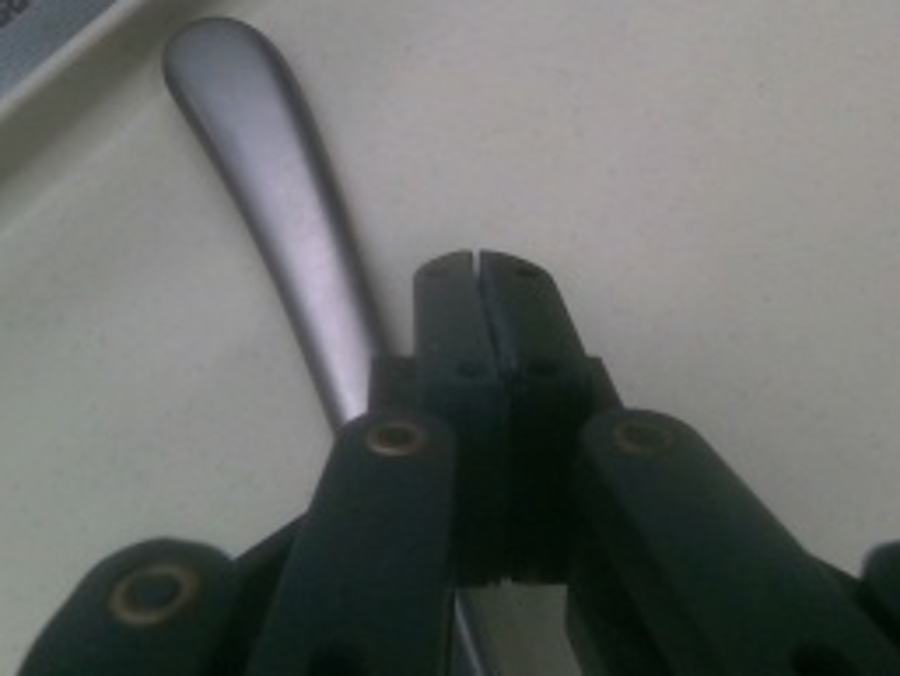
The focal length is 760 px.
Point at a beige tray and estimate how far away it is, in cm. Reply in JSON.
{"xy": [796, 113], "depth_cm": 12.6}
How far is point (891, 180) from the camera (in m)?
0.123
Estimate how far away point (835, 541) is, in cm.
10.8
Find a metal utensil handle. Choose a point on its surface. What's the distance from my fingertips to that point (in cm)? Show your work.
Where the fingertips would meet: pixel (467, 320), depth ≈ 11.4 cm
Metal utensil handle: pixel (264, 148), depth ≈ 11.9 cm
Forward = object depth − fingertip depth = 11.9 − 11.4 = 0.5 cm
Right of the fingertips ≈ -3.1 cm
Down from the fingertips ≈ -2.6 cm
Total distance = √(forward² + right² + down²) = √(0.5² + (-3.1)² + (-2.6)²) = 4.1 cm
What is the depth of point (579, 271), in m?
0.118
